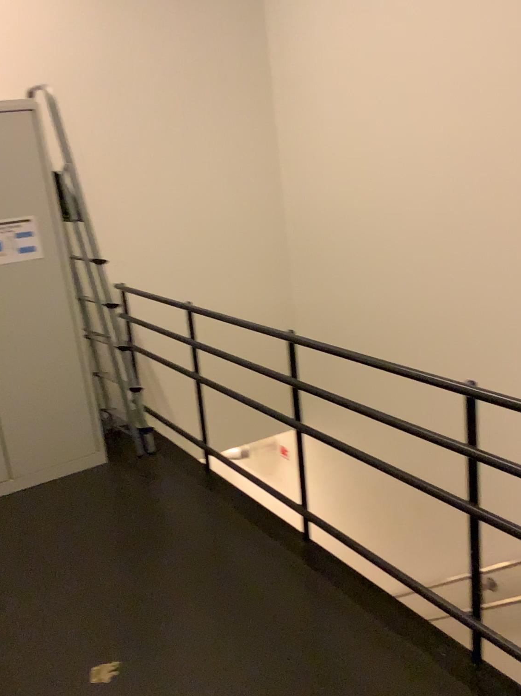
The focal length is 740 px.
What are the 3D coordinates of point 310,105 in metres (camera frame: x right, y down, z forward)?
(0.30, -1.46, 4.42)

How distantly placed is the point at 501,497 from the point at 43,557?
215 cm

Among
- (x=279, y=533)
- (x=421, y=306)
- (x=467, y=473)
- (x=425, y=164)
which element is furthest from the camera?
(x=421, y=306)

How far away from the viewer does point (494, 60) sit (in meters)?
3.16

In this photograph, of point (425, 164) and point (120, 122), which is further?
point (120, 122)

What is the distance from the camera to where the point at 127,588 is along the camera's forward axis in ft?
9.25

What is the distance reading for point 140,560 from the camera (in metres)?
3.01

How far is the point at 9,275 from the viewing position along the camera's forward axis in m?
3.65

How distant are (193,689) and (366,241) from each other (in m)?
2.70

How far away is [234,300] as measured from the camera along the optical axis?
16.2ft

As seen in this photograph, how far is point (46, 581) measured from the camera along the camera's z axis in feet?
9.59

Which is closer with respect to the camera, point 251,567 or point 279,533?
point 251,567

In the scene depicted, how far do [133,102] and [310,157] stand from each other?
1.11 meters

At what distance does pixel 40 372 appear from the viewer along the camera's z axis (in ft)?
12.5

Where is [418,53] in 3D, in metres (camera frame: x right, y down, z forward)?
(0.77, -1.43, 3.55)

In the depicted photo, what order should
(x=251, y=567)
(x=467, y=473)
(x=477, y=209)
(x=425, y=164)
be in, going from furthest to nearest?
(x=425, y=164) > (x=477, y=209) > (x=251, y=567) > (x=467, y=473)

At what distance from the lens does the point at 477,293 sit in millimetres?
3556

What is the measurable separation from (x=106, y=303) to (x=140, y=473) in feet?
3.02

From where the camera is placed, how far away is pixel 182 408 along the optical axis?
14.4ft

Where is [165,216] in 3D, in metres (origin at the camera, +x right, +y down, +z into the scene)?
(-0.59, -0.82, 4.57)

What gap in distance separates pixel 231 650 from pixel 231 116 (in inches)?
132

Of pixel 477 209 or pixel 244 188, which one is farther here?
pixel 244 188

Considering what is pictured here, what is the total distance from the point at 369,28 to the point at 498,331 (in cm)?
172
